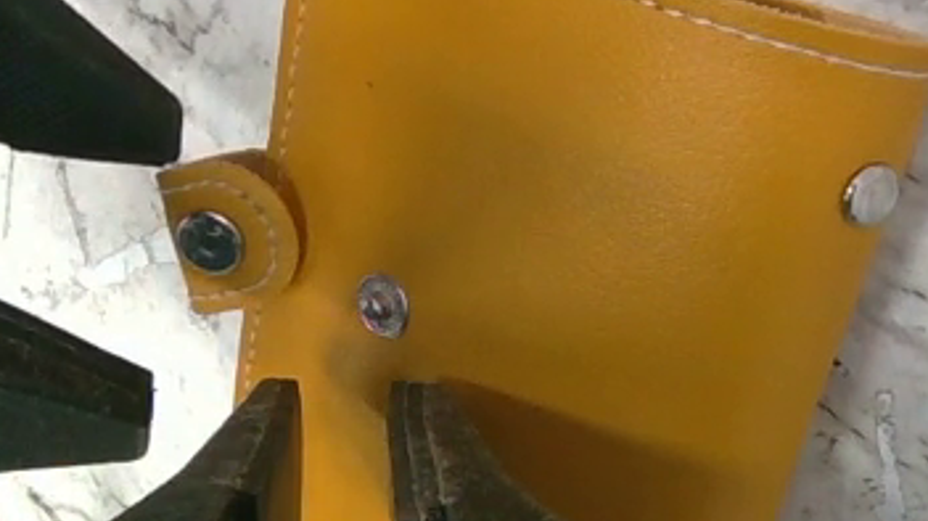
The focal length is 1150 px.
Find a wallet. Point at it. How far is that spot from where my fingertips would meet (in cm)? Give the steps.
Where the fingertips would meet: pixel (349, 403), depth ≈ 14.9 cm
Wallet: pixel (553, 212), depth ≈ 13.2 cm
Forward = object depth - fingertip depth = 13.2 - 14.9 = -1.7 cm
Right of the fingertips ≈ 2.4 cm
Down from the fingertips ≈ -2.4 cm
Straight-line distance = √(forward² + right² + down²) = √((-1.7)² + 2.4² + (-2.4)²) = 3.8 cm
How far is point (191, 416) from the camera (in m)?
0.218
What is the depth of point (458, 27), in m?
0.135
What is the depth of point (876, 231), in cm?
11.6
